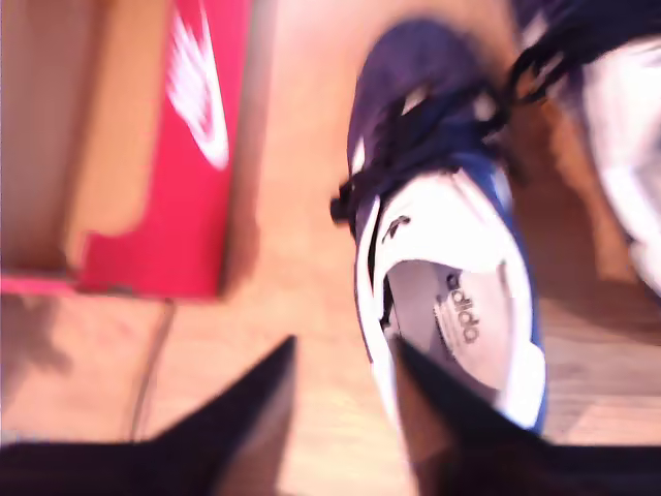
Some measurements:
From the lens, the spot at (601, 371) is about 24.6 cm away.
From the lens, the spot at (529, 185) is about 28.2 cm away.
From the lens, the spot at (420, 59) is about 27.5 cm away.
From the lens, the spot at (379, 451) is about 28.8 cm away.
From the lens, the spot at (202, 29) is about 34.9 cm away.
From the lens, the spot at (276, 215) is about 36.2 cm away.
